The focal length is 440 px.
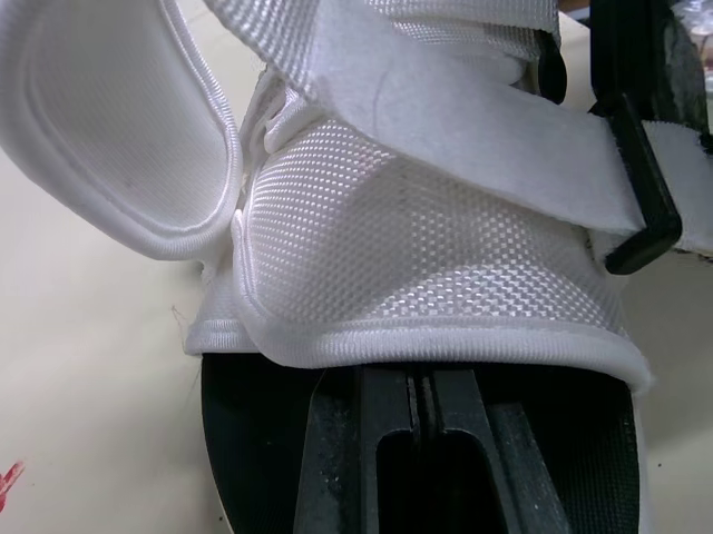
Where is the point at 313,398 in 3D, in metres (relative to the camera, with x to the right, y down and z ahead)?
(-0.007, 0.019, 0.064)

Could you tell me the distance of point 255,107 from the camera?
111 millimetres

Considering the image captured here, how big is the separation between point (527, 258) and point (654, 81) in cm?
5.0

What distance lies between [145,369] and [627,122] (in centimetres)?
15.3

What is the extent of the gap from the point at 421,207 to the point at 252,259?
0.037m

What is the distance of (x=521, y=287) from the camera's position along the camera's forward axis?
0.068m

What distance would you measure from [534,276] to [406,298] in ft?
0.067

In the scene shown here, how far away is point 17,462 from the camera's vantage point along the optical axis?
0.446 ft

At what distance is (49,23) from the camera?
68 millimetres

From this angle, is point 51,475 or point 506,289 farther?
point 51,475

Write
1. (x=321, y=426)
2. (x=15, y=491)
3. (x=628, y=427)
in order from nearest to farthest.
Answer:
(x=321, y=426)
(x=628, y=427)
(x=15, y=491)

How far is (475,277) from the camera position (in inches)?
2.66

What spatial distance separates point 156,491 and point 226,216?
0.266 feet

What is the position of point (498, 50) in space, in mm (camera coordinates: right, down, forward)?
(30, -46, 94)

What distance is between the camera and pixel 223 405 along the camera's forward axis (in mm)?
98

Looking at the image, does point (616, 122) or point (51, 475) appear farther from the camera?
point (51, 475)

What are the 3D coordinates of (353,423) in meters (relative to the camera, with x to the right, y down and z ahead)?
(-0.001, 0.022, 0.062)

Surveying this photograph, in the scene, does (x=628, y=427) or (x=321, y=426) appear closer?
(x=321, y=426)

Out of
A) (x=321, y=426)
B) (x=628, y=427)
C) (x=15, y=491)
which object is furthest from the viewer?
(x=15, y=491)

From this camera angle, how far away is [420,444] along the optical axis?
6.1cm

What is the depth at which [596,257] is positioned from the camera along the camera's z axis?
0.080 m

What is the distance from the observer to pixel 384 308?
0.223 ft

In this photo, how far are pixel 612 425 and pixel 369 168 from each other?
0.214ft
